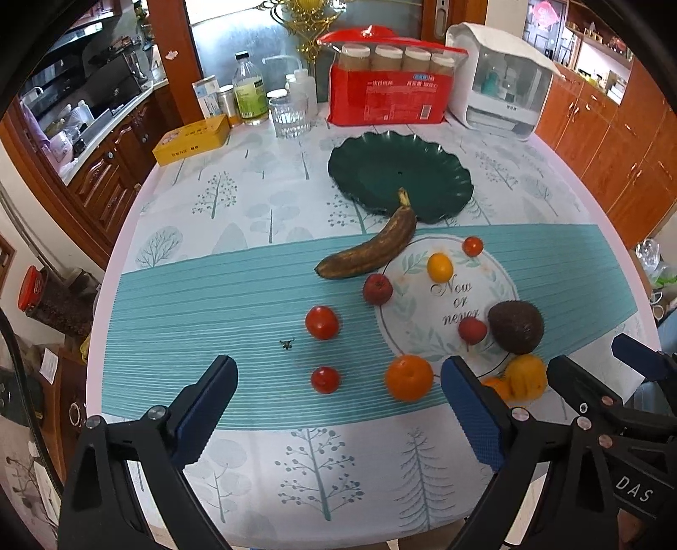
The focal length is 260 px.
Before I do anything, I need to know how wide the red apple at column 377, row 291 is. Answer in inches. 1.3 inches
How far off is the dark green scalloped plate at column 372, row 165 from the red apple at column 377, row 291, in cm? 25.6 centimeters
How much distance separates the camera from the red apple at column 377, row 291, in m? 0.276 meters
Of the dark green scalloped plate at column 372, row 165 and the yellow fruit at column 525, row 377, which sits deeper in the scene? the dark green scalloped plate
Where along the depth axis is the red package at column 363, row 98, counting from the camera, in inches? 17.0 inches
